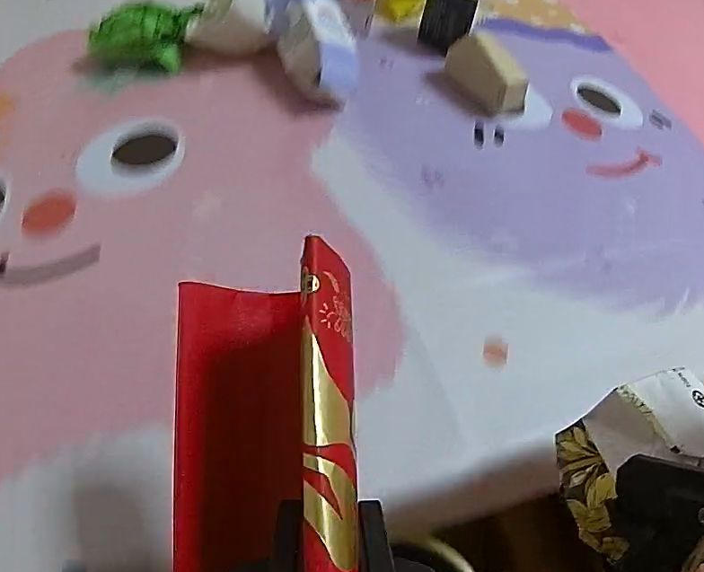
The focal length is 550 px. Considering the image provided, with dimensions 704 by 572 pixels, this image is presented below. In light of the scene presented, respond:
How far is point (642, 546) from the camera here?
5.85 inches

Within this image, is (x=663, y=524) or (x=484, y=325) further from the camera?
(x=484, y=325)

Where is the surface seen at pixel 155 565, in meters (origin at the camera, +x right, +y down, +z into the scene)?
(-0.080, 0.111, 0.194)

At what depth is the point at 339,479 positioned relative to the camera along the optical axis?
9.4 cm

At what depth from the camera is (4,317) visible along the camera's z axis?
25.0cm

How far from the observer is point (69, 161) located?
1.044ft

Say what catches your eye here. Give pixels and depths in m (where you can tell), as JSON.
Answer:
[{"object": "red envelope", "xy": [291, 417]}, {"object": "beige box", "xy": [485, 69], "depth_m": 0.359}, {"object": "green crumpled wrapper", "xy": [135, 35], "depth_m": 0.358}, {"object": "black box", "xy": [449, 8], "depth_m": 0.388}, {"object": "lilac carton", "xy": [320, 30], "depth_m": 0.331}]

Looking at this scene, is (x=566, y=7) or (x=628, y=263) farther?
(x=566, y=7)

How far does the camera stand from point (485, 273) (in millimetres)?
291

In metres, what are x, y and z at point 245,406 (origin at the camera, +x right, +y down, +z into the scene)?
(-0.025, 0.028, 0.125)

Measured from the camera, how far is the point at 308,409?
0.10 m

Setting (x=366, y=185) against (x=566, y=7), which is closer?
(x=366, y=185)

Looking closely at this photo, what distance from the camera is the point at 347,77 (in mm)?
342

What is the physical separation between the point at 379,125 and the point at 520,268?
0.435 ft

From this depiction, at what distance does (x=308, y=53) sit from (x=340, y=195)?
10.5 centimetres

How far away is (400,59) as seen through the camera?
1.332ft

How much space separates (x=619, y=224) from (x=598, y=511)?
0.22 m

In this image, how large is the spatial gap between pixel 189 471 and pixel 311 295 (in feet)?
0.17
